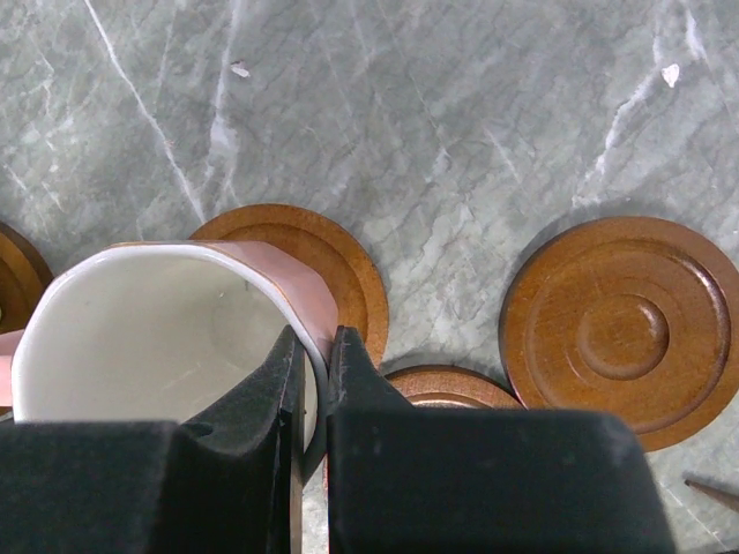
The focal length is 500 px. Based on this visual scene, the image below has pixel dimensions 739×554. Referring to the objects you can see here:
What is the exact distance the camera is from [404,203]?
0.237 m

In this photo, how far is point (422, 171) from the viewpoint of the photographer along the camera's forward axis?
235mm

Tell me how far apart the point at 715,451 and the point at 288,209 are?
0.766ft

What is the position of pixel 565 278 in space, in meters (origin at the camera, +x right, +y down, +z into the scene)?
(0.088, 0.001, 0.230)

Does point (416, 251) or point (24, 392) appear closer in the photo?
point (24, 392)

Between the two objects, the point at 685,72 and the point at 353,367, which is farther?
the point at 685,72

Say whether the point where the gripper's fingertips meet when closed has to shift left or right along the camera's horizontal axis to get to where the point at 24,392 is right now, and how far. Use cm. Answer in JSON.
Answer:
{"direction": "left", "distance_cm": 7.7}

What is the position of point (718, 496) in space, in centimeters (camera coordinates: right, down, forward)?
(16.4, 10.3, 24.1)

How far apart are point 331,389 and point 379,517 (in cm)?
6.5

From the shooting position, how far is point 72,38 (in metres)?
0.232

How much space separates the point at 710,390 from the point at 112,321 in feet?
0.824

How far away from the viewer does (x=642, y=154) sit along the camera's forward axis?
0.231m

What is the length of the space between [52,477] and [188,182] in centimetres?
22.5

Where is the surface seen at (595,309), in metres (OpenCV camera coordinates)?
(0.103, 0.015, 0.234)

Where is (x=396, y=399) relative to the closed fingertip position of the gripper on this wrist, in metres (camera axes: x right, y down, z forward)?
(0.018, 0.004, -0.060)

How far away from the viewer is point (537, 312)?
23.2cm

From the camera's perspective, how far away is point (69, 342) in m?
0.137

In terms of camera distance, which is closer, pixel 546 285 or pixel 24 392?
pixel 24 392

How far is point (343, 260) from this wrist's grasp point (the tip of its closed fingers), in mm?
85

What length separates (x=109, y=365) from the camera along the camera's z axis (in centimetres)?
15.2

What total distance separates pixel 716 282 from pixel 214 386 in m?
0.222

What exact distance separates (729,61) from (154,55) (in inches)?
10.29

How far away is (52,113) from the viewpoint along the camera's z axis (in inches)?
9.28

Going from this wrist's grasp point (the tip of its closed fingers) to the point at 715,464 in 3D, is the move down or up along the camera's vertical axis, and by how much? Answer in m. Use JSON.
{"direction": "down", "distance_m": 0.072}

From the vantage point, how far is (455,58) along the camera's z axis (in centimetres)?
22.9
